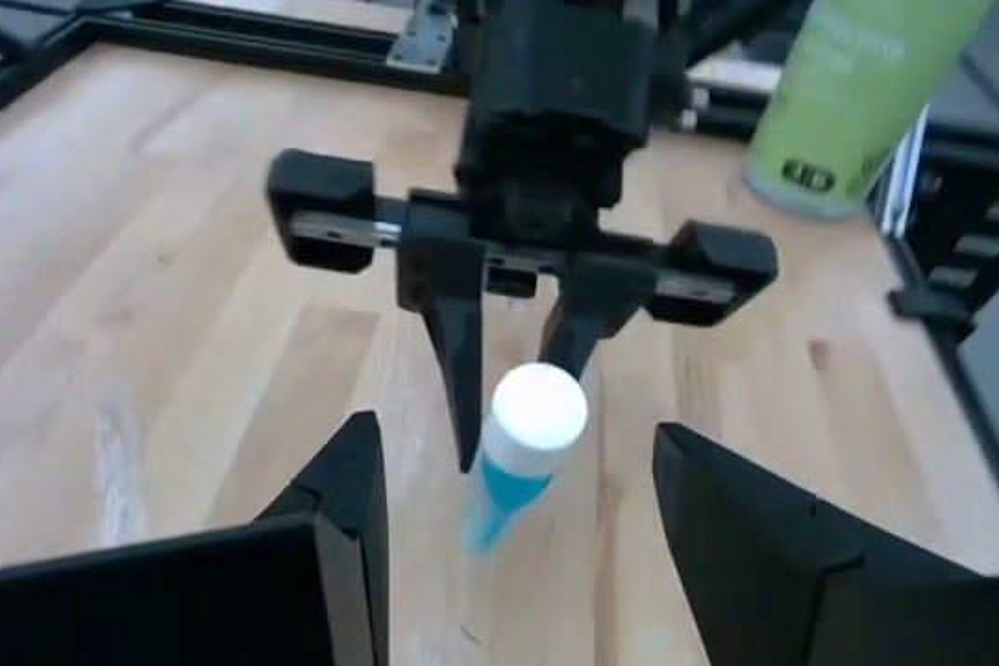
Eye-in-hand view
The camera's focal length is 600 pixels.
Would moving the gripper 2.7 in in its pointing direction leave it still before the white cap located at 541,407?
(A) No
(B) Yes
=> (A)
